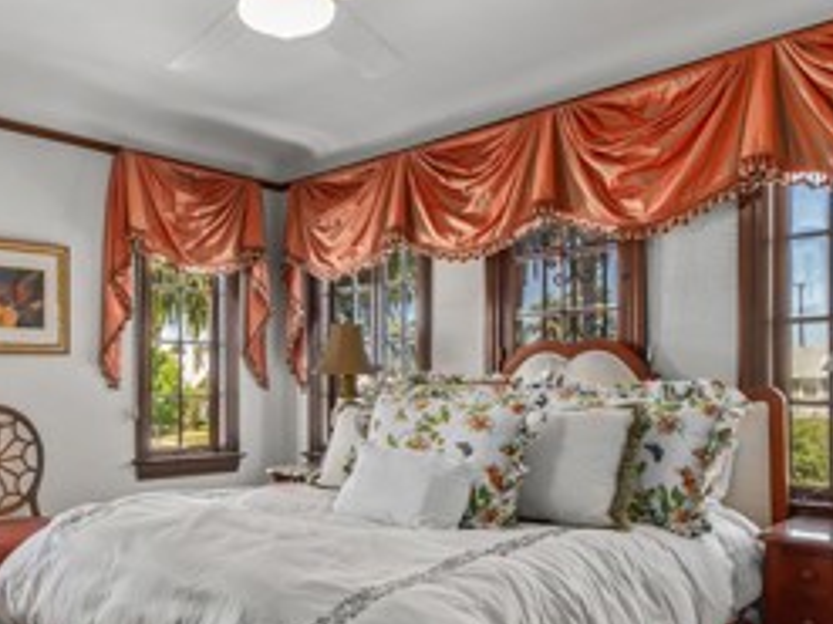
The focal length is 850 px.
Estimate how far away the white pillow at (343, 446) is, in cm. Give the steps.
Endpoints: (356, 404), (329, 489)
Physical span ≈ 36.8 cm
Span in the image = √((356 - 329)² + (489 - 404)²) = 89 px
Depth = focal length · physical span / span in the image = 850 · 36.8 / 89 = 351.5 cm
